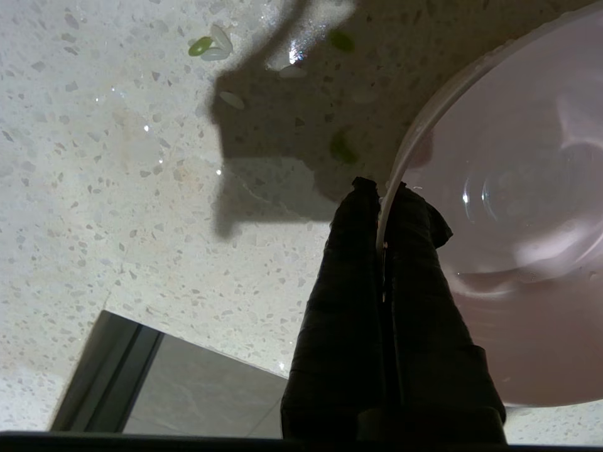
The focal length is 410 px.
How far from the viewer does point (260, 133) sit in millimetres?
151

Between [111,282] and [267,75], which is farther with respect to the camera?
[111,282]

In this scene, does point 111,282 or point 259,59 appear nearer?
point 259,59

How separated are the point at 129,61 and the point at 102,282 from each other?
0.330 ft

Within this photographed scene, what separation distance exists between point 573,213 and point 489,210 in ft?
0.11

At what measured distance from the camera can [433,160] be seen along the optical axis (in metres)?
0.15

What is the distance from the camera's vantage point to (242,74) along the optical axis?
0.460 ft

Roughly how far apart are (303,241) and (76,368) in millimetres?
147

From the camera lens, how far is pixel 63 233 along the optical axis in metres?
0.18

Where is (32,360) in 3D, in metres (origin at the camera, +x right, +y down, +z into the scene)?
(-0.138, 0.069, 0.222)

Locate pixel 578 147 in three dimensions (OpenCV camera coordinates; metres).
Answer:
(0.103, -0.029, 0.145)

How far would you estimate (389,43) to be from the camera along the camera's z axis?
130 mm

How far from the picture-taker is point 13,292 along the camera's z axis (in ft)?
0.65

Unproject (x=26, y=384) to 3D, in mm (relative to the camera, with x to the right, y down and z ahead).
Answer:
(-148, 86, 233)

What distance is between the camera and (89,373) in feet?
0.76

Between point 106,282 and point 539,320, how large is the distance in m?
0.19

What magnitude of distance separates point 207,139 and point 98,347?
134 millimetres

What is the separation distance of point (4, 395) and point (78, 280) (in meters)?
0.10

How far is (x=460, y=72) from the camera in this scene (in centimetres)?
13.0

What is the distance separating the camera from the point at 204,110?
0.486ft
